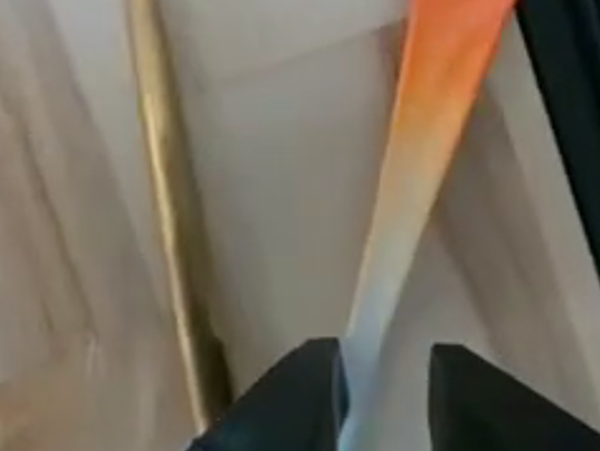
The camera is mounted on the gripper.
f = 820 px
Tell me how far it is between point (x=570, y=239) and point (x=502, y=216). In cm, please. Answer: I get 1.2 cm.
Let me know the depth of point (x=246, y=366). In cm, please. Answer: 11.3 cm or so.
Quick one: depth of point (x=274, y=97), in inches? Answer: It's roughly 4.4 in from the lens.
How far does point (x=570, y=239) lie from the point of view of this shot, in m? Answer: Close to 0.125 m.
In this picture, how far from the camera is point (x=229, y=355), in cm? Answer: 11.2 cm or so.
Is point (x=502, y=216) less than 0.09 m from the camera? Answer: No.
